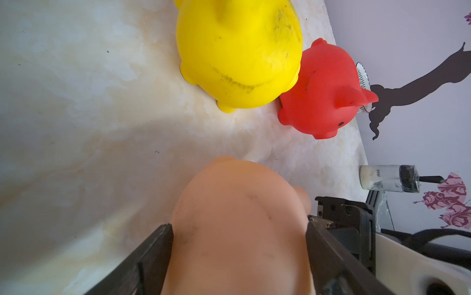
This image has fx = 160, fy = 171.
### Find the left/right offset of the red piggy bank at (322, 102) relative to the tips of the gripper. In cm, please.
10.6 cm to the right

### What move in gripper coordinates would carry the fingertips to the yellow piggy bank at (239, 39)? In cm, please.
0.2 cm to the right, 9.5 cm up and 6.3 cm forward

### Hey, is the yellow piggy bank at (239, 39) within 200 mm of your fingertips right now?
Yes

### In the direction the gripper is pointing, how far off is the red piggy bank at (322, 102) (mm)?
139 mm

